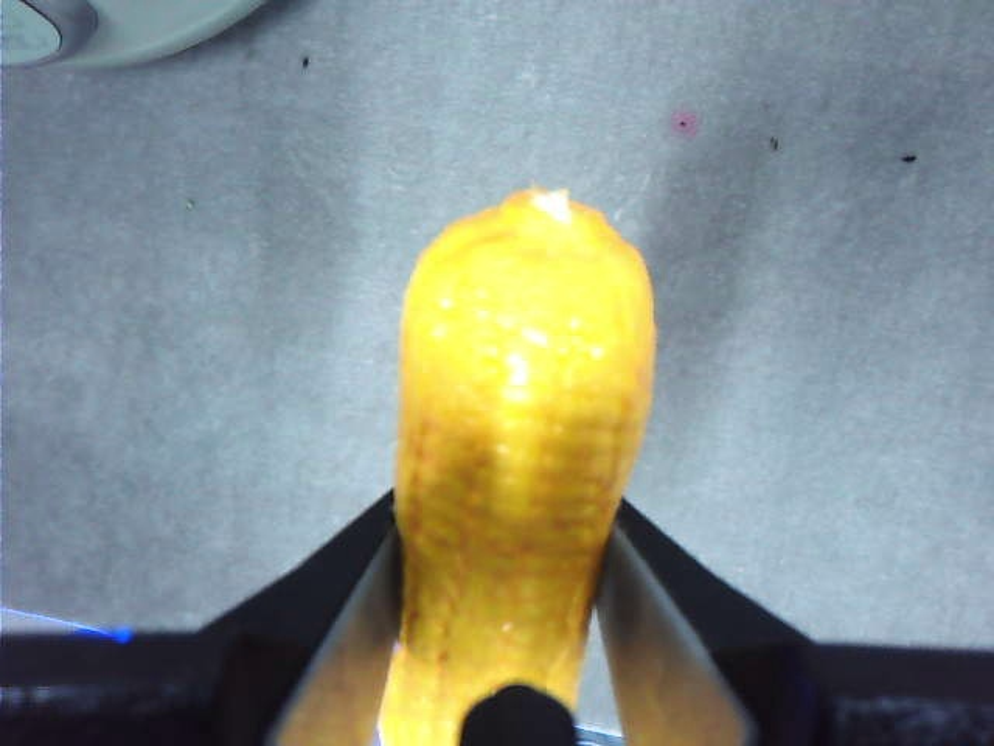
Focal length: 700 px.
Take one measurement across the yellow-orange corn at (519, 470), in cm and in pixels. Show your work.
True size ~ 3.6 cm
Opposite edges: (396, 464), (628, 476)
Size in pixels = sqrt((628 - 396)**2 + (476 - 464)**2) = 232 px
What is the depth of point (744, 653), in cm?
7.3
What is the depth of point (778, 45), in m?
0.283
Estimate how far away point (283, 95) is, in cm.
29.8
